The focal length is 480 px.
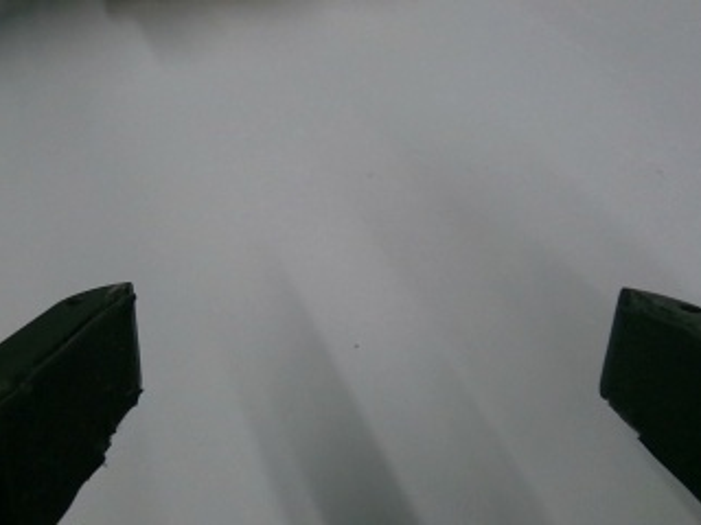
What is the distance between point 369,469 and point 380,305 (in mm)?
52

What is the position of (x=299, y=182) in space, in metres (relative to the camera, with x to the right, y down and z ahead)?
(-0.022, -0.033, 0.197)

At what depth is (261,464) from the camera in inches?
5.56

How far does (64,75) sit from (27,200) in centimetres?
9.7

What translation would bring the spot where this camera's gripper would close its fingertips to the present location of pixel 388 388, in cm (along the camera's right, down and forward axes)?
(1.0, 3.2, 3.5)

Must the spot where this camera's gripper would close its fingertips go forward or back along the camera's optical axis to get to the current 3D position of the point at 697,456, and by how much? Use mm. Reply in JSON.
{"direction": "back", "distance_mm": 38}

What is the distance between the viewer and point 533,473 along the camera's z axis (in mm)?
131

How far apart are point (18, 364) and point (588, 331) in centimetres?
14.6

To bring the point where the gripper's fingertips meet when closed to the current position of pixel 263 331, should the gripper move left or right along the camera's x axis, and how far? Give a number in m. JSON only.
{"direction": "left", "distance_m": 0.032}

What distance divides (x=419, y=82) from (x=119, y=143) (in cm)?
14.8

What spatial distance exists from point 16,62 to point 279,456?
0.30 meters

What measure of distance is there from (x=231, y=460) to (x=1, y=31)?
346mm

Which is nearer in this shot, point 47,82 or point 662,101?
point 662,101

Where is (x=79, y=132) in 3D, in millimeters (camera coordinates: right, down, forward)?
(-142, -68, 240)

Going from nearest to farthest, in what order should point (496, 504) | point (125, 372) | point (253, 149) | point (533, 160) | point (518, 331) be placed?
point (125, 372) < point (496, 504) < point (518, 331) < point (533, 160) < point (253, 149)

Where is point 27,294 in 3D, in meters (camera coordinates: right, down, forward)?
(-0.134, 0.013, 0.189)

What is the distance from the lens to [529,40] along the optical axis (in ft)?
0.72

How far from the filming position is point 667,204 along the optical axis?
167mm

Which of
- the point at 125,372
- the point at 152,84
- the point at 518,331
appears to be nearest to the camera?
the point at 125,372

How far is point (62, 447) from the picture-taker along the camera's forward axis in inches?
2.53

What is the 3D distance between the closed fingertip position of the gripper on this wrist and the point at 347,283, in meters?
0.06

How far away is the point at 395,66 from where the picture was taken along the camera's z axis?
0.740 feet

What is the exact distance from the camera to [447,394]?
5.69 inches

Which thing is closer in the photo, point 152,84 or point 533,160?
point 533,160

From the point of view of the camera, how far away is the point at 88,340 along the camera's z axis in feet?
0.23

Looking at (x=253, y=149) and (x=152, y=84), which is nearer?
(x=253, y=149)

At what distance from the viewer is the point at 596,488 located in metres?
0.13
